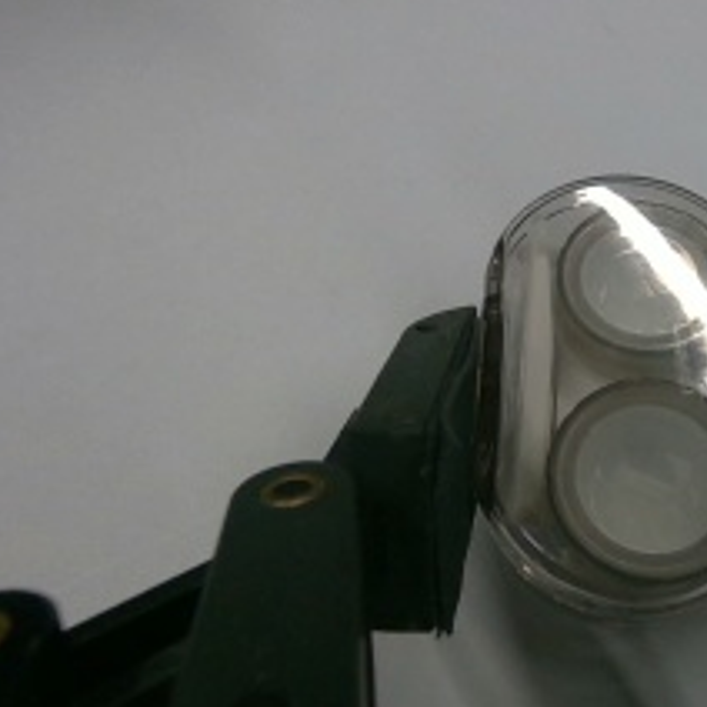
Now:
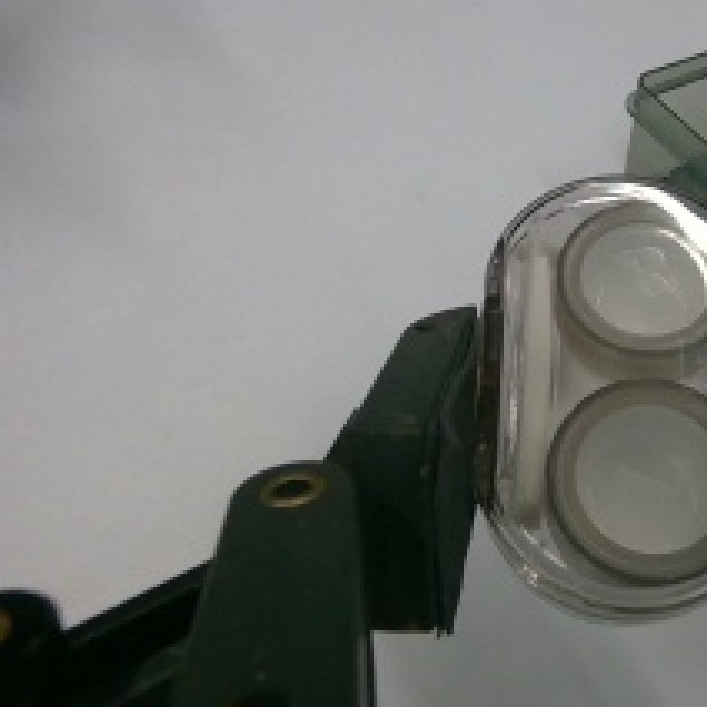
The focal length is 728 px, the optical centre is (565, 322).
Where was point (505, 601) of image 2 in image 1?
out of view
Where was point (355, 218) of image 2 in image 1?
[530, 51]
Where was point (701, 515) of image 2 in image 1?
moved
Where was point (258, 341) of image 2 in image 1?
[430, 189]
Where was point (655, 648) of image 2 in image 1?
out of view
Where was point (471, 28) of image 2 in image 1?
out of view
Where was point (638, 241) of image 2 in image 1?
moved
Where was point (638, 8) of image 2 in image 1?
out of view
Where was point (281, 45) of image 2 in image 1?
out of view
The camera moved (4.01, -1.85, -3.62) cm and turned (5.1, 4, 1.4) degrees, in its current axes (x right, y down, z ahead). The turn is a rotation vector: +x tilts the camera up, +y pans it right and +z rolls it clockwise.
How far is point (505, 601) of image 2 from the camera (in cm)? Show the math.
Same point in image 1: out of view, so can't triangulate
Depth ~ 15.4 cm
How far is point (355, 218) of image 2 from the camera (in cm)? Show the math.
Same point in image 1: (530, 51)
Lens distortion: small
Without the rotation = (530, 51) rotated by (-5.1, -4, -1.4) degrees = (475, 123)
Disparity in x = 475 - 355 = 120 px
Pixels from centre = 475 - 565 = -90 px
Depth = (focal length * move right - pixels from centre * move ahead) / disparity = (728 * 4.01 - (-90) * (-3.62)) / 120 = (2919.28 - 325.8) / 120 = 2593.48 / 120 = 21.6 cm
